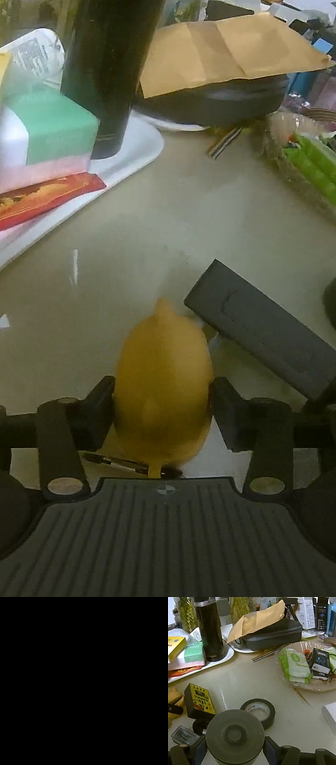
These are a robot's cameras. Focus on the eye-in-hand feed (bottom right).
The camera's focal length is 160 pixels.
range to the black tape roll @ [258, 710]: 0.340 m
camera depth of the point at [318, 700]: 0.349 m
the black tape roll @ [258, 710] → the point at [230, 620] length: 0.632 m
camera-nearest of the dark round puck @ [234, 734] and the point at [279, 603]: the dark round puck @ [234, 734]
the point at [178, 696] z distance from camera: 0.323 m
